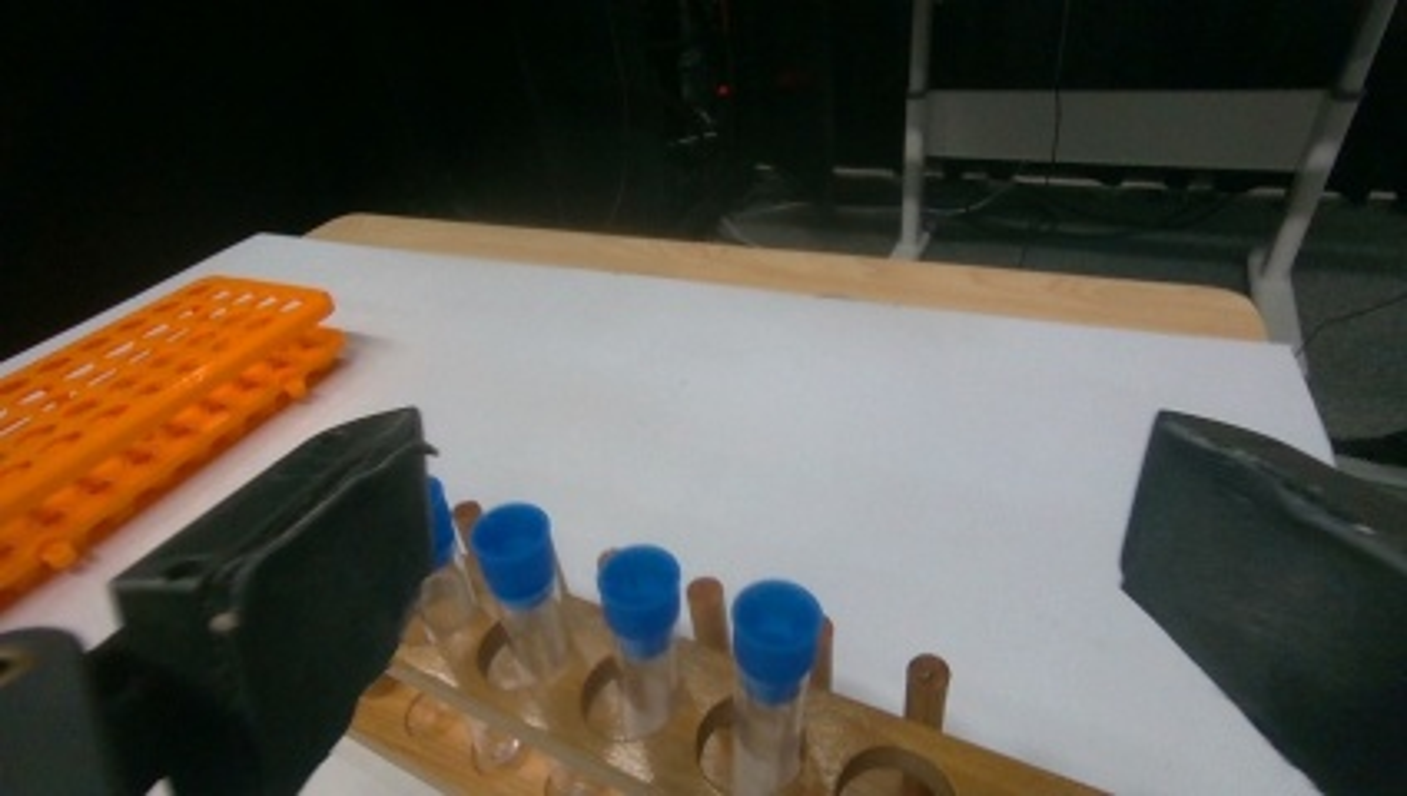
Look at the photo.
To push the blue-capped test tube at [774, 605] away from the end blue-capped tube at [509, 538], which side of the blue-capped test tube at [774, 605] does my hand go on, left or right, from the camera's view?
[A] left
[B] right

A

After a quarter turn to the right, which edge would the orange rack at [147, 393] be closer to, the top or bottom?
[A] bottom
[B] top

B

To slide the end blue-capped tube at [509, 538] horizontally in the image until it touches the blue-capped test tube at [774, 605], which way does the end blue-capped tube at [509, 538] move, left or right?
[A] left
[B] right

B

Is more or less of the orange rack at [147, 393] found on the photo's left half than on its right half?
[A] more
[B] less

A

